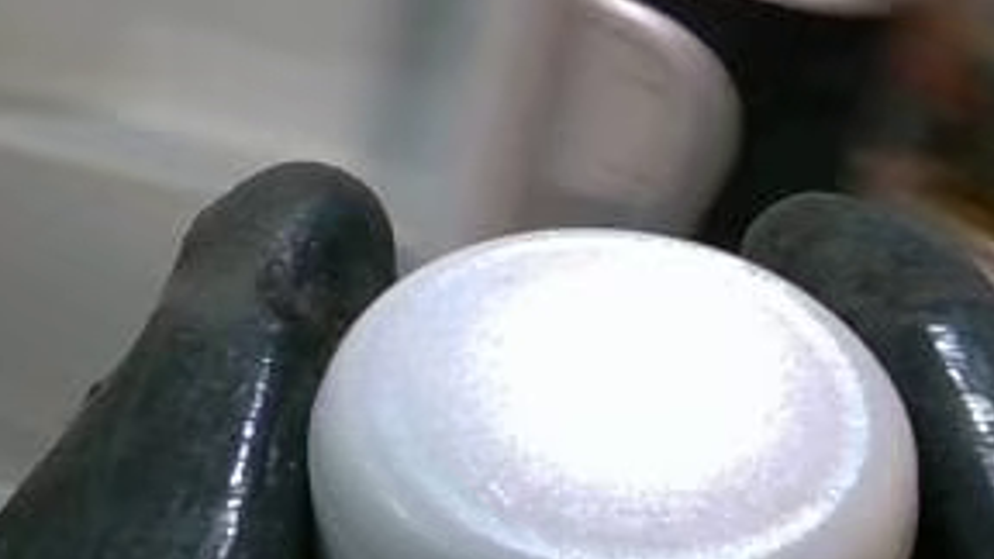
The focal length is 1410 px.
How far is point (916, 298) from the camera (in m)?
0.07
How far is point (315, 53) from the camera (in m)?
0.79
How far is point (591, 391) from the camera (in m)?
0.07
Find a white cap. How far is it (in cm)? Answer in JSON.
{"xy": [612, 471], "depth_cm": 6.3}
